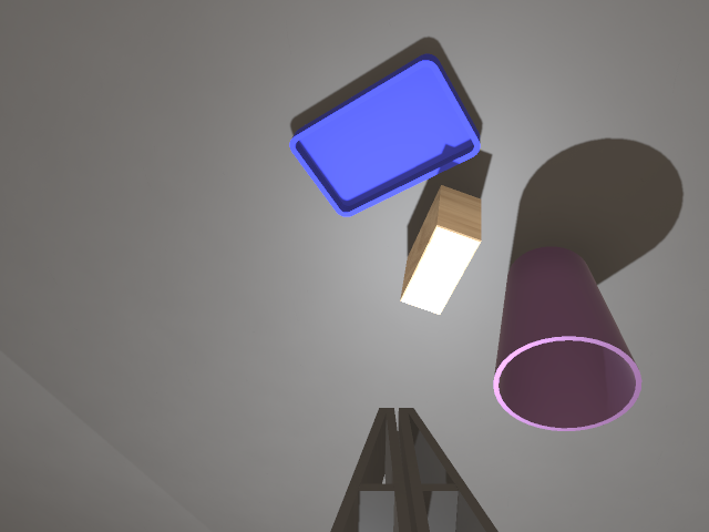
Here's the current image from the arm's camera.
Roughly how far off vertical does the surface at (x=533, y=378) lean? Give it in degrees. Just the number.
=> 7
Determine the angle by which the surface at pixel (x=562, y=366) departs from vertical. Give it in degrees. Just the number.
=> 7
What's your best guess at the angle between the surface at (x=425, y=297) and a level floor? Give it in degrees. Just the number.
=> 0
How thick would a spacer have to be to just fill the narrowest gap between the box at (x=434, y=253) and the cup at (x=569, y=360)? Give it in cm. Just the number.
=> 4
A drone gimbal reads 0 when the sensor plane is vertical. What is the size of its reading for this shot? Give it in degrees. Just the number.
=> 52
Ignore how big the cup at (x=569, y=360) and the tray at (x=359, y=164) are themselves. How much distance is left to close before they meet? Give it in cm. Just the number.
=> 9
